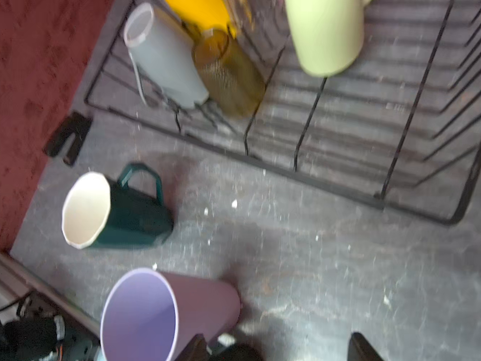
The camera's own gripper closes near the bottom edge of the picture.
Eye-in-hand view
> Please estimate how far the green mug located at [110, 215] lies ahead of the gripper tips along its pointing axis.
Around 18 centimeters to go.
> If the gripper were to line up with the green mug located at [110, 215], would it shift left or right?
Should be left.
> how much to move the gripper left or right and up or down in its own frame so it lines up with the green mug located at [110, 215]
The gripper should go 18 centimeters to the left and 4 centimeters down.
